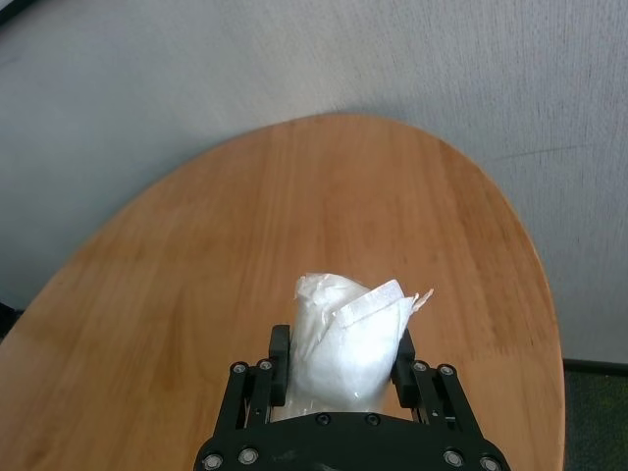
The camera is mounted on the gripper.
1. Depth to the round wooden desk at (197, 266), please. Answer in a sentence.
The distance from the camera to the round wooden desk at (197, 266) comes out to 40cm.
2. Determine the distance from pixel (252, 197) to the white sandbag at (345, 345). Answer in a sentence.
The estimated distance from the white sandbag at (345, 345) to pixel (252, 197) is 32cm.
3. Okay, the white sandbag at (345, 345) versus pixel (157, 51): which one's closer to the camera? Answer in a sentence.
In the depth comparison of the white sandbag at (345, 345) and pixel (157, 51), the closer one is the white sandbag at (345, 345).
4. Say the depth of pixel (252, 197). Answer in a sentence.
Along the camera's viewing axis, pixel (252, 197) is 43cm out.
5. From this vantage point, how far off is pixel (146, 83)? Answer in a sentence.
Seen from the camera, pixel (146, 83) lies at a depth of 52cm.
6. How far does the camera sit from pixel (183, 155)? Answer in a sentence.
The camera depth at pixel (183, 155) is 62cm.
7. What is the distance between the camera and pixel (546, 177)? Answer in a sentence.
As far as I can tell, pixel (546, 177) is 46cm from the camera.
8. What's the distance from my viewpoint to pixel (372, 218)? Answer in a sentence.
From the lens, pixel (372, 218) is about 33cm away.
